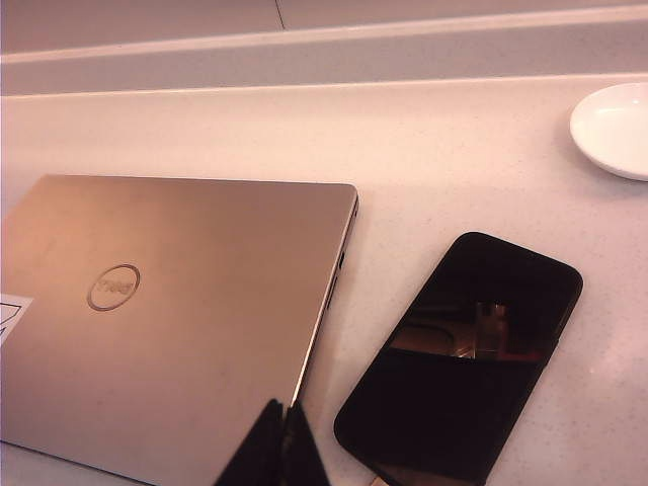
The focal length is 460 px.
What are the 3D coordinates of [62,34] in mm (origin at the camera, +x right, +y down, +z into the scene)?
(-315, -243, 543)

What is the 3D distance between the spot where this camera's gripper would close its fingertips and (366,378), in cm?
18.0

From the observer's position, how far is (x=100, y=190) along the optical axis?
16.44 inches

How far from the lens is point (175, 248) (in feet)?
1.154

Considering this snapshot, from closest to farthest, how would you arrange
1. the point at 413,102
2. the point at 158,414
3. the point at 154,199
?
1. the point at 158,414
2. the point at 154,199
3. the point at 413,102

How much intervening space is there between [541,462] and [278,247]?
0.203 m

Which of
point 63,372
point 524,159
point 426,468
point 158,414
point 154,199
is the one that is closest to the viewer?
point 426,468

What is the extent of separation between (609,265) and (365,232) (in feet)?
0.528

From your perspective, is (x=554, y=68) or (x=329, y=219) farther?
(x=554, y=68)

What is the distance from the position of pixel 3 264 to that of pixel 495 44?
18.07 inches

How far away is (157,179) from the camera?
411 millimetres

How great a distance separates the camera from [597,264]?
29.2 centimetres

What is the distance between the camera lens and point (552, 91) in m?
0.403

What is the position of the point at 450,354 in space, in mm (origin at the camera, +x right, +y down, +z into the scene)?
(69, 65, 266)

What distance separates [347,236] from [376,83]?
0.207 m

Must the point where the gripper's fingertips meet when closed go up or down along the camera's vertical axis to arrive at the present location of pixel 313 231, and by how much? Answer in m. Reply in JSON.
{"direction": "up", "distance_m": 0.044}

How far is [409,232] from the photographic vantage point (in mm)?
340

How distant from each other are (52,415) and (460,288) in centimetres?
26.5

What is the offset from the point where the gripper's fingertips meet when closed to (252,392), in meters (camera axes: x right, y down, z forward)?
(-0.035, 0.050, 0.169)

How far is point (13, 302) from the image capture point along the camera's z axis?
0.353 meters

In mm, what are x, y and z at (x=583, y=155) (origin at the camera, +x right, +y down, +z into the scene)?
(192, -65, 350)

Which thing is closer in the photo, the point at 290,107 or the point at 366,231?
the point at 366,231

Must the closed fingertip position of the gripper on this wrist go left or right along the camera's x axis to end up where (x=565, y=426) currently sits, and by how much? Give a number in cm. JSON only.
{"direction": "right", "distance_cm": 13.1}

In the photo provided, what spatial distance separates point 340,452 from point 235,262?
0.146 m

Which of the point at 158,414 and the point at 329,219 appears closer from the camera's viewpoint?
the point at 158,414

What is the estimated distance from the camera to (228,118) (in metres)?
0.485

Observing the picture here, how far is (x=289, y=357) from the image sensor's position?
273mm
